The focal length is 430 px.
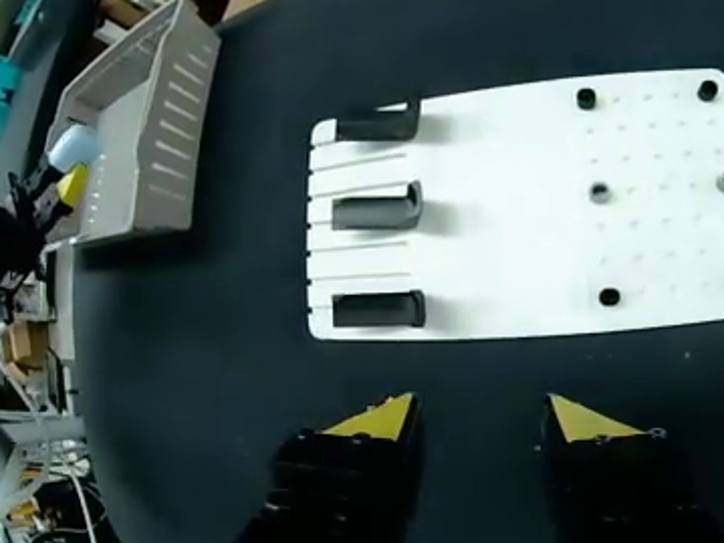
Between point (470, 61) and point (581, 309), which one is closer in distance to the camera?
point (581, 309)

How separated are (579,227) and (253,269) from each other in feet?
0.828

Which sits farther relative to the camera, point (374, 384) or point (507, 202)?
point (374, 384)

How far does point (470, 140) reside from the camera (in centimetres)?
25.5

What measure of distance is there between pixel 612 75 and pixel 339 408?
0.294 meters

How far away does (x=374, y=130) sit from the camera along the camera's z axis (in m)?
0.265

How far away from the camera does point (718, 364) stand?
0.178 metres

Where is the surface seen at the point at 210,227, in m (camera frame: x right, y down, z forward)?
(-0.144, -0.038, 0.382)

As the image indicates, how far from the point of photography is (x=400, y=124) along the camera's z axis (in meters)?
0.256

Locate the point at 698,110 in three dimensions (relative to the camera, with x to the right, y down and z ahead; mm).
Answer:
(197, -98, 182)

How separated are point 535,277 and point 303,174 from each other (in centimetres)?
19.4

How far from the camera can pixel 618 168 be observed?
8.20 inches

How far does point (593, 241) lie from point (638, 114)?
0.086 meters

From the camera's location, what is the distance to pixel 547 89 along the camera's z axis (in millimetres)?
232

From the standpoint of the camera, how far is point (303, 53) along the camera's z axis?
347 millimetres

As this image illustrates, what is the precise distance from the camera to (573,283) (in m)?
0.219

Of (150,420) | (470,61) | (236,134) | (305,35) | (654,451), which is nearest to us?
(654,451)
